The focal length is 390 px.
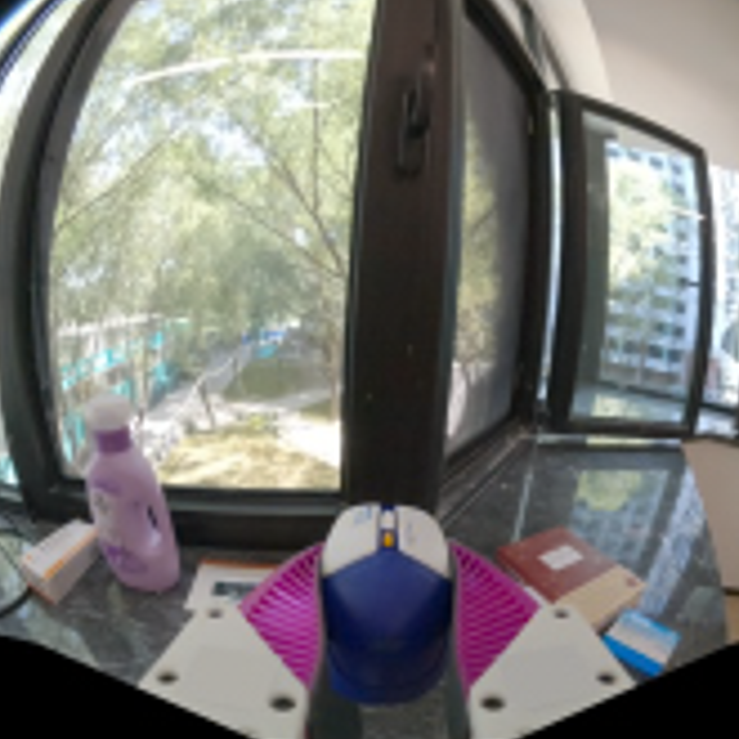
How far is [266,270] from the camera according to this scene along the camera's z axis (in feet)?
1.711

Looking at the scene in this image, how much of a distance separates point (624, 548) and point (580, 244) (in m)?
0.856

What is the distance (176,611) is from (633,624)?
60.0cm

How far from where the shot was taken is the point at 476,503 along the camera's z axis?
2.397 feet

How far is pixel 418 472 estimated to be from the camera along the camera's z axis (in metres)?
0.558

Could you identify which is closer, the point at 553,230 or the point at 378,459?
the point at 378,459

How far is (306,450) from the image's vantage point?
58.2 centimetres

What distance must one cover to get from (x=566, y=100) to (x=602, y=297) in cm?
68.3

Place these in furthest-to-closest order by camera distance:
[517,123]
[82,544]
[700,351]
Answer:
[700,351] > [517,123] > [82,544]

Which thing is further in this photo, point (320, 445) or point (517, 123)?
point (517, 123)

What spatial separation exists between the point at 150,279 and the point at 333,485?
42.3 cm

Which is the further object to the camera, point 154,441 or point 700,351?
point 700,351

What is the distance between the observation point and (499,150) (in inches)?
32.06

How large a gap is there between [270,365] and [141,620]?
1.335 ft

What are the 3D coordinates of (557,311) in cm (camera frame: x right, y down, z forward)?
(56.5, -18.6, 108.4)

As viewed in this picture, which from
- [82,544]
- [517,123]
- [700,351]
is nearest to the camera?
[82,544]

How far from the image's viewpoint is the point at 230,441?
564mm

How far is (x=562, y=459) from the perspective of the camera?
0.958 metres

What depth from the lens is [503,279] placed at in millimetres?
923

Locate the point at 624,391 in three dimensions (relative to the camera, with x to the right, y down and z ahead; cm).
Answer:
(84.6, 5.8, 110.3)

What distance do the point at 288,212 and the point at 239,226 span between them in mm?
71

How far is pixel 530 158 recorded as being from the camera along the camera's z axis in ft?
3.316

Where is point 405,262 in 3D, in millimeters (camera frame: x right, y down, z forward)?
(43, -134, 475)
